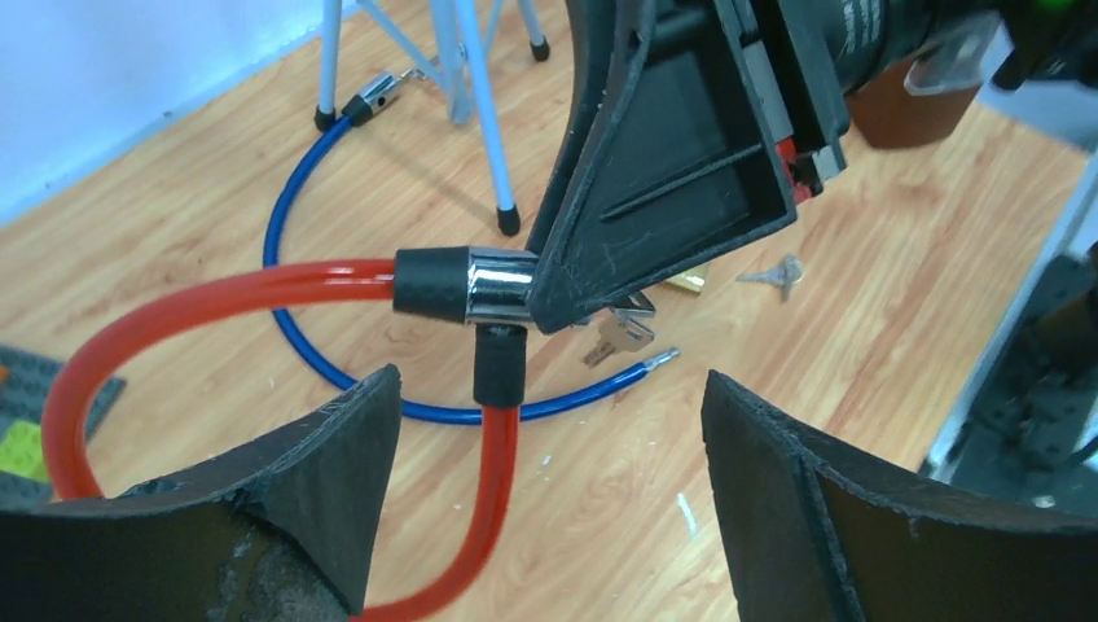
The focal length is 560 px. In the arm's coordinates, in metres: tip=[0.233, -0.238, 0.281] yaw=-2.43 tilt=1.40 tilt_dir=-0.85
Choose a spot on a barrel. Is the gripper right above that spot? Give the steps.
Barrel: pixel (499, 285)
Going straight down, the gripper lands at: (554, 531)
Gap right in the image ≈ -0.017 m
Gap up in the image ≈ 0.029 m
Image right, in the arm's axes = (cos(yaw), sin(yaw)) = (cos(-2.43), sin(-2.43)) = (-0.757, -0.653)
Image up, in the arm's axes = (-sin(yaw), cos(yaw)) = (0.653, -0.757)
Move = gap right · image right + gap up · image up = -0.017 · (-0.757, -0.653) + 0.029 · (0.653, -0.757) = (0.032, -0.011) m
Goal = tip + move = (0.233, -0.238) + (0.032, -0.011) = (0.265, -0.249) m
Distance to move = √(0.032² + (-0.011)²) = 0.034 m
Lined up (within 0.02 m)? 0.034 ≥ 0.02, so no
